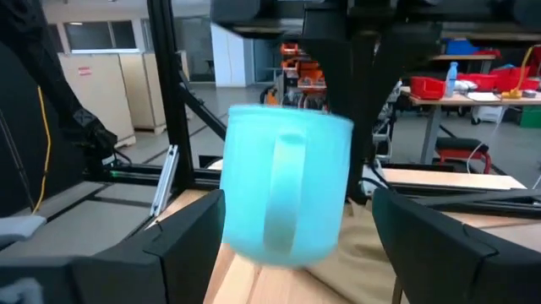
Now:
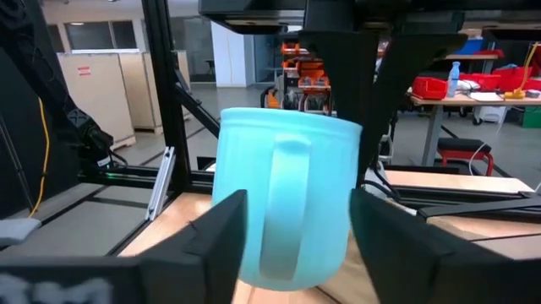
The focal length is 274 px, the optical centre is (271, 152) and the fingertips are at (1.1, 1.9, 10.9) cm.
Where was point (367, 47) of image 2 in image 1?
[360, 52]
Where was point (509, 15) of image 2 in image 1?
[482, 27]
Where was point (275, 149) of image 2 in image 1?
[276, 146]
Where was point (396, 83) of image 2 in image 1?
[387, 84]
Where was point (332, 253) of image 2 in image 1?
[325, 236]
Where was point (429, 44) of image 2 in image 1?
[415, 51]
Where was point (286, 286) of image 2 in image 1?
[284, 260]
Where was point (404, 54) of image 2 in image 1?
[393, 59]
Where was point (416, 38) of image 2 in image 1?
[403, 46]
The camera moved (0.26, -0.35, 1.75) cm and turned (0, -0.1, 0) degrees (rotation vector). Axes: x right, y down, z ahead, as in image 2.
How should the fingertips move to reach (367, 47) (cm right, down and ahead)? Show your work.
Same point in image 1: (360, 52)
Lens distortion: small
Corrected for the turn = (360, 52) rotated by (0, 0.1, 0) degrees = (361, 52)
Shift in x = 361 - 367 = -6 px, too small to triangulate
Estimated depth ≈ 13.3 cm
Right of the camera = (x - centre x) × depth / focal length = (367 - 271) × 13.3 / 274 = 4.7 cm
Down from the camera = (y - centre y) × depth / focal length = (47 - 152) × 13.3 / 274 = -5.1 cm
From the fingertips = (right, down, depth) - fingertips = (4.7, -5.1, 13.3) - (1.1, 1.9, 10.9) = (3.6, -7.0, 2.4) cm
Between the fingers? no
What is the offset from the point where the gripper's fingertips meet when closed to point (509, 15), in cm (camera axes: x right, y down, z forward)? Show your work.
Same point in image 1: (482, 27)
Lens distortion: small
Corrected for the turn = (482, 27) rotated by (0, 0.1, 0) degrees = (483, 27)
Shift in x = 483 - 509 = -26 px
Pixels from centre = 483 - 271 = 212 px
Depth = (focal length × move right - pixels from centre × move ahead) / shift = (274 × 0.26 - 212 × 1.75) / (-26) = (71.24 - 371) / (-26) = -299.76 / (-26) = 11.5 cm
Right of the camera = (x - centre x) × depth / focal length = (509 - 271) × 11.5 / 274 = 10.0 cm
Down from the camera = (y - centre y) × depth / focal length = (15 - 152) × 11.5 / 274 = -5.8 cm
From the fingertips = (right, down, depth) - fingertips = (10.0, -5.8, 11.5) - (1.1, 1.9, 10.9) = (8.9, -7.7, 0.6) cm
Between the fingers? no
